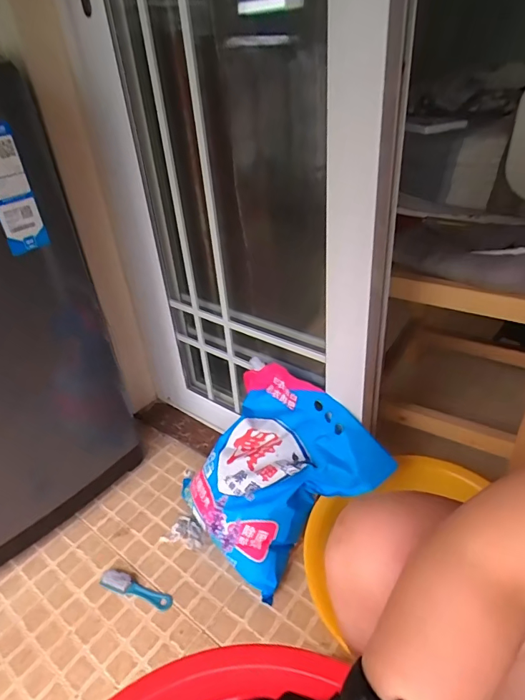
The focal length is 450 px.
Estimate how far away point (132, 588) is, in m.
0.86
